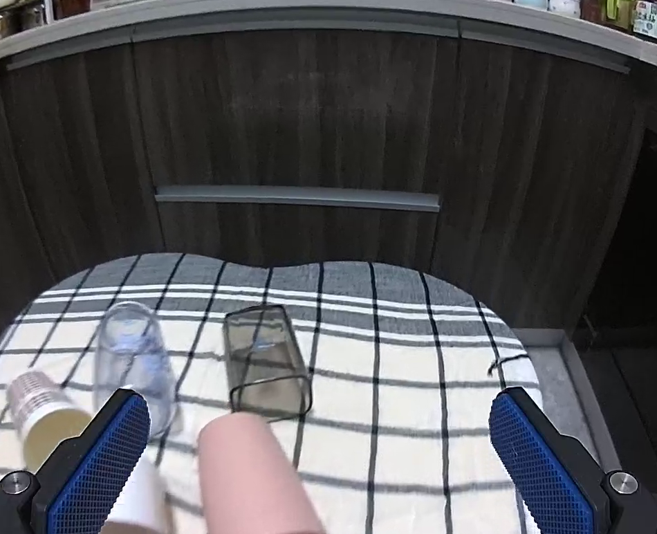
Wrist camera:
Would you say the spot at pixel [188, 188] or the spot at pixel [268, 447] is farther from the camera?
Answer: The spot at pixel [188, 188].
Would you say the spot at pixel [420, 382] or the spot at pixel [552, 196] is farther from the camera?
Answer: The spot at pixel [552, 196].
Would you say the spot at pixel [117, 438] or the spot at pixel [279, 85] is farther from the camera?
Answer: The spot at pixel [279, 85].
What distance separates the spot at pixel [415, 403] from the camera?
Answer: 357 millimetres.
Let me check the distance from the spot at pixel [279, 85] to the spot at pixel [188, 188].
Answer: 289 millimetres.
